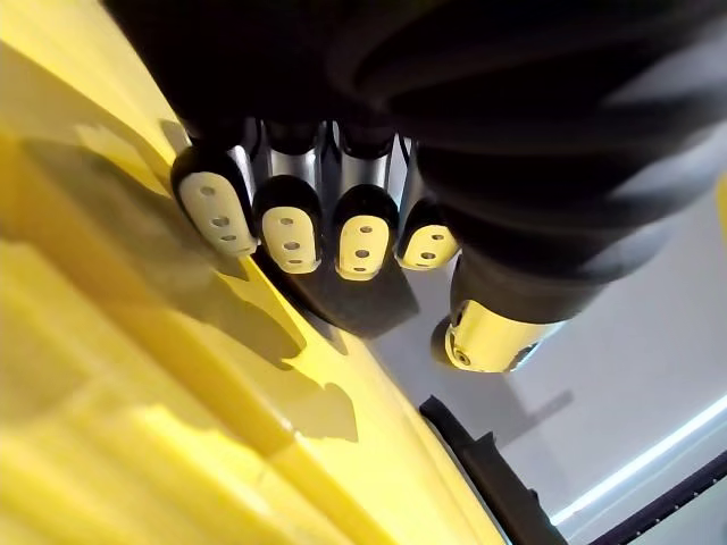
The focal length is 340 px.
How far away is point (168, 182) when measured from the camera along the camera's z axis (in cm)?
8.0

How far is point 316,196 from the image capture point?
108mm

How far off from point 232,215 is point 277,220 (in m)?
0.01

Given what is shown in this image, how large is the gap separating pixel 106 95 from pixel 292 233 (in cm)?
6.0

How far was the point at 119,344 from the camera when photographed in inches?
1.57

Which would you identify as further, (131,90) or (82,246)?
(131,90)

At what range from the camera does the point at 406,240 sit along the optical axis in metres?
0.11

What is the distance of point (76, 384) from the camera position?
0.04m

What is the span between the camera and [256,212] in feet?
0.33

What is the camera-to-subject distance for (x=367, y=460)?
0.08 m

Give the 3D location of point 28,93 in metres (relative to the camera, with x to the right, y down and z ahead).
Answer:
(-0.069, -0.038, 0.068)

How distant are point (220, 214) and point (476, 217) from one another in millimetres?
69

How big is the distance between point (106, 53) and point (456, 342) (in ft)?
0.72

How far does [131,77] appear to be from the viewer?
189 mm

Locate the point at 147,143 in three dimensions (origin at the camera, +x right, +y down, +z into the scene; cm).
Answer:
(-5.9, -3.7, 9.1)

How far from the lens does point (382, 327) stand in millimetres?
206

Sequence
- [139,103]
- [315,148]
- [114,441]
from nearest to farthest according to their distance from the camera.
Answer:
[114,441]
[315,148]
[139,103]

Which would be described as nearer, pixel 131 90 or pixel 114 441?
pixel 114 441

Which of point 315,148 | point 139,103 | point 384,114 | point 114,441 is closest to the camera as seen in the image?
point 114,441

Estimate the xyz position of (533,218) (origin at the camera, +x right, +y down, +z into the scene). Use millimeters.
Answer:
(27, -11, 58)

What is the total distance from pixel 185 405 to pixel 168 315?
12mm

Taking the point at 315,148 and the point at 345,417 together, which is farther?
the point at 315,148

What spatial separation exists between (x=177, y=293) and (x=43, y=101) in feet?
0.15
